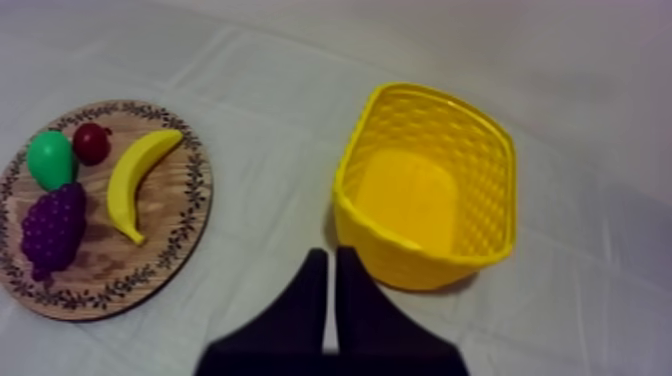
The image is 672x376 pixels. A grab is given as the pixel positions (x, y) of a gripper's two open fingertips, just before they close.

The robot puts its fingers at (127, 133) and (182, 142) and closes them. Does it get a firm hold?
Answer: No

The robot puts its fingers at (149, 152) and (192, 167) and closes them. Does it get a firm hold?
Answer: No

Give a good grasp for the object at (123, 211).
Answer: [[113, 165], [154, 182]]

